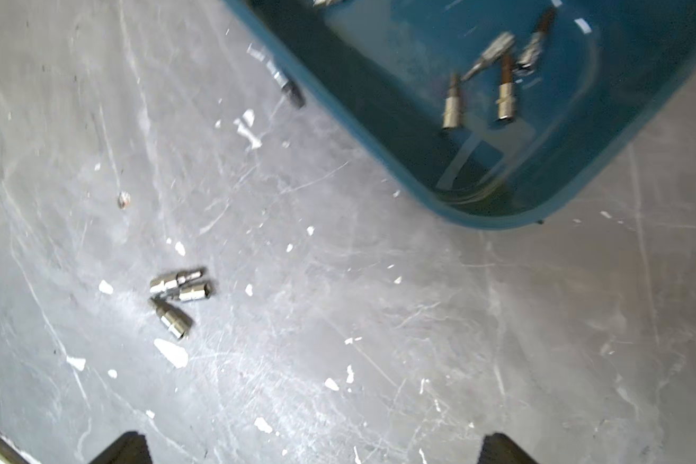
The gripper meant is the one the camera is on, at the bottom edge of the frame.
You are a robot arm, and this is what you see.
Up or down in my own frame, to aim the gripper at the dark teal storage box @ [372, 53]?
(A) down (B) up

B

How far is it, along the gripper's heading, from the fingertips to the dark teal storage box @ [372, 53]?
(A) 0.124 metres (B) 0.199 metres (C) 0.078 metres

B

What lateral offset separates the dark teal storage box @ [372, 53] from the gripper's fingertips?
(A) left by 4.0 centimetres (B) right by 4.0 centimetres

B

